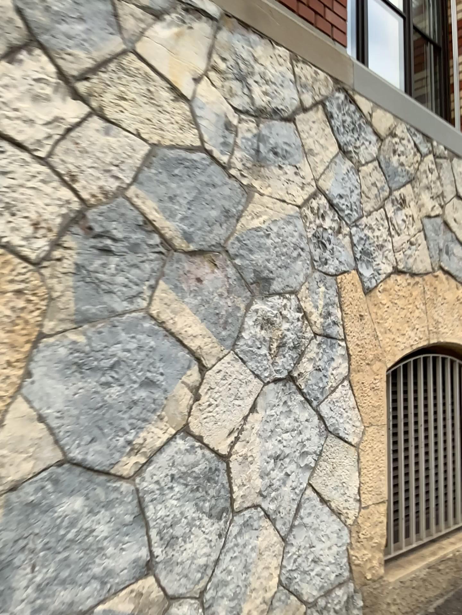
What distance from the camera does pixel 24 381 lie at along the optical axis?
1.33 meters

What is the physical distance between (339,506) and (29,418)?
4.67 ft

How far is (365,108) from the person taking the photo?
101 inches

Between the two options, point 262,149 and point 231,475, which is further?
point 262,149

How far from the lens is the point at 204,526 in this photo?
1.71 meters

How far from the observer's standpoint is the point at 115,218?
5.11 ft

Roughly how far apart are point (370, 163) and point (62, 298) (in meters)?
1.76

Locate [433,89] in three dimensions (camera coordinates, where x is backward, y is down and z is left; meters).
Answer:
(-4.04, -1.67, -1.59)

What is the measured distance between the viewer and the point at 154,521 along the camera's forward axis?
158 centimetres

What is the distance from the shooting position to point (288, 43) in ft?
7.06

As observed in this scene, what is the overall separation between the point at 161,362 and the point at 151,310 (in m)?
0.17

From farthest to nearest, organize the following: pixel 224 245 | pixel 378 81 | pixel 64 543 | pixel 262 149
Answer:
pixel 378 81 → pixel 262 149 → pixel 224 245 → pixel 64 543

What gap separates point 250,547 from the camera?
6.01 ft

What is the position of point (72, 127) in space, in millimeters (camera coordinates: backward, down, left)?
(-1474, -498, 452)

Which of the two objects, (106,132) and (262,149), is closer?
(106,132)

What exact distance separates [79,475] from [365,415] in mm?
1440

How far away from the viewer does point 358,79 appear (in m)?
2.58

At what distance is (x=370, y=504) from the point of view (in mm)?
2396

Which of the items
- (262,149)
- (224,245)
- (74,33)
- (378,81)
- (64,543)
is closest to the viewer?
(64,543)

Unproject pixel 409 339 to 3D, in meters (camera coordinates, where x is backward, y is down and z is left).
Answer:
(-2.69, 0.20, -0.94)

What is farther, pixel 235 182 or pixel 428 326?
pixel 428 326

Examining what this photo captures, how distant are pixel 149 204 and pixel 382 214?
1.44 meters

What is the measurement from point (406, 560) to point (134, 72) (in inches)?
99.8
